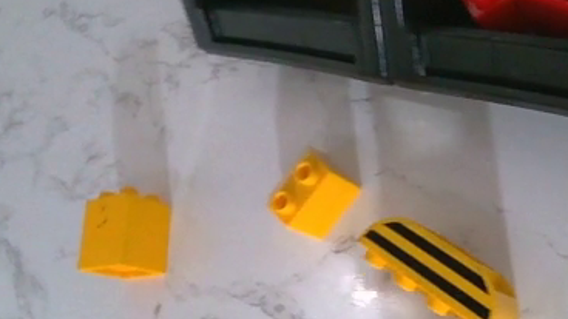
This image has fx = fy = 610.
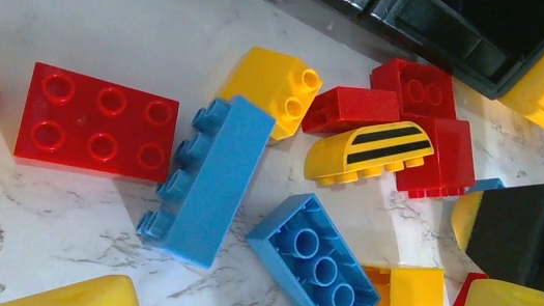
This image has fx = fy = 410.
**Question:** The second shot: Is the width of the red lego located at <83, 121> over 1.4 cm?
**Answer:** yes

